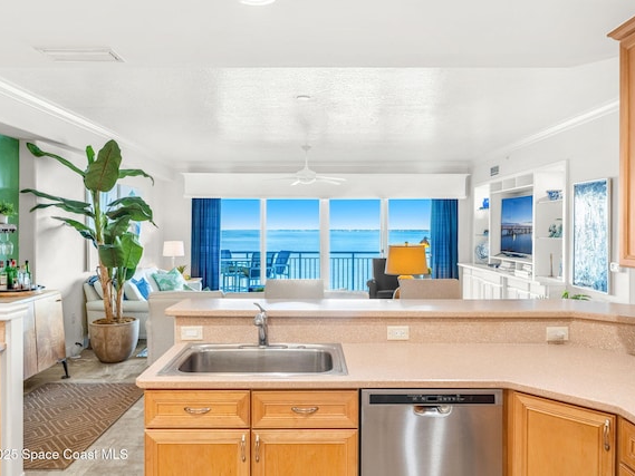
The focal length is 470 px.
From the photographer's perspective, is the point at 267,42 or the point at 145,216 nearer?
the point at 267,42

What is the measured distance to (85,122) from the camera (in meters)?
5.17

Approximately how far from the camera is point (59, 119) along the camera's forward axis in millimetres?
4821

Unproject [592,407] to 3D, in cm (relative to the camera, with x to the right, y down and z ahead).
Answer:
(99, 61, 165)

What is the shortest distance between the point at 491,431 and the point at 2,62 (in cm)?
304

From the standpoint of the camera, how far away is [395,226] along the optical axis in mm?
8354

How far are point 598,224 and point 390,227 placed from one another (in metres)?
4.26

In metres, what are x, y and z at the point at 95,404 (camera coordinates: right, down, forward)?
(-1.85, 1.39, 3.97)

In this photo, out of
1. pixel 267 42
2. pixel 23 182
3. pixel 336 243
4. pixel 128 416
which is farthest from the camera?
pixel 336 243

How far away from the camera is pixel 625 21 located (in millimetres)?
1945

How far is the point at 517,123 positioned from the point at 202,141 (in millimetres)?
3891

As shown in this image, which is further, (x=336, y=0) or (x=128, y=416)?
(x=128, y=416)

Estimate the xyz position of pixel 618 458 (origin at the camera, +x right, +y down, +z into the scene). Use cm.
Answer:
(106, 78, 161)

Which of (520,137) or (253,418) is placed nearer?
(253,418)

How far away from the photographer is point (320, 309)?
250 centimetres

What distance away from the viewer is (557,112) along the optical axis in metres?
4.49

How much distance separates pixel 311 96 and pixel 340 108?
46cm

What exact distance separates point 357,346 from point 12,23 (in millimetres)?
2189

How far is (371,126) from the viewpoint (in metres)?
5.23

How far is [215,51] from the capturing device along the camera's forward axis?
2387mm

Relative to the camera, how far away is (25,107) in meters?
4.25

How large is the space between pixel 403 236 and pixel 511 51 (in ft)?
20.2

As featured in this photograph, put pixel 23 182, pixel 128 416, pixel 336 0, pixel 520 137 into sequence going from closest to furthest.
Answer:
pixel 336 0
pixel 128 416
pixel 23 182
pixel 520 137
